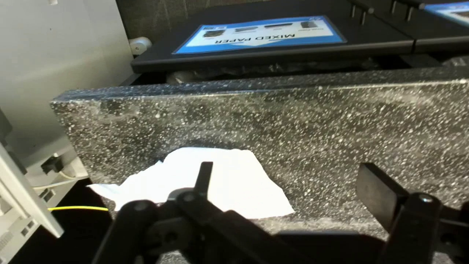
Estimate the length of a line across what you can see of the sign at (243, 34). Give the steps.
True span ~ 28.6 cm
Opposite edges: (188, 39), (335, 28)
Apparent span = sqrt((335 - 188)**2 + (39 - 28)**2) = 147 px
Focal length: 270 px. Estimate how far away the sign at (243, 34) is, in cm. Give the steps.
Distance = focal length * true span / apparent span = 270 * 28.6 / 147 = 52.5 cm
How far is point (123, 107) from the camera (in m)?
0.304
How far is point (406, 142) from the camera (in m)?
0.286
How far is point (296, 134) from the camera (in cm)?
29.7
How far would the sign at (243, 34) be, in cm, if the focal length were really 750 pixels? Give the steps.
Distance = focal length * true span / apparent span = 750 * 28.6 / 147 = 145.9 cm
